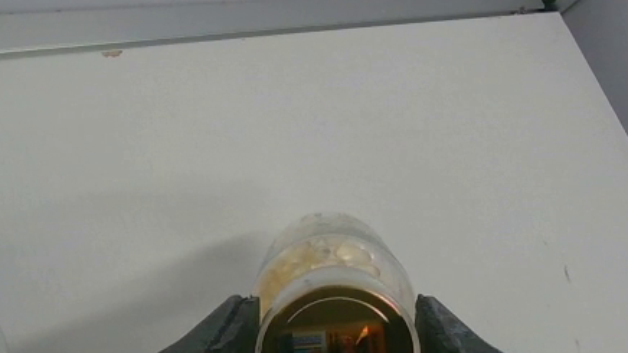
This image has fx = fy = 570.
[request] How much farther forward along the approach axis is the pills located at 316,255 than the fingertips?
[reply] 0.6 centimetres.
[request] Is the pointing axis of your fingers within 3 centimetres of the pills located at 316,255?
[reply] Yes.
